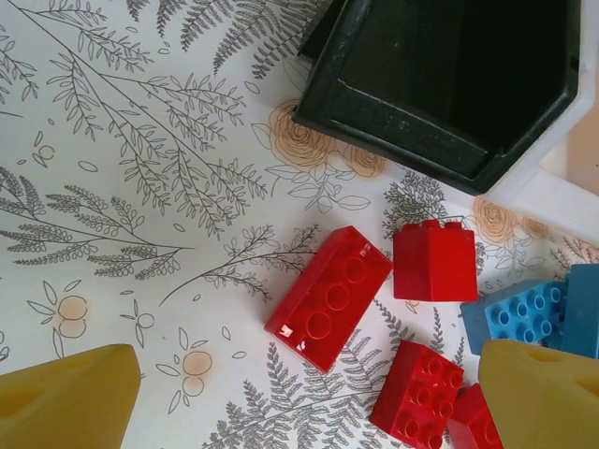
**Which image direction, left or right, takes a centred tool away from the stray red lego near (433, 256)?**
left

**To get the stray red lego near (433, 256) centred in the shot as soon as possible, should the camera turn left or right?**
right

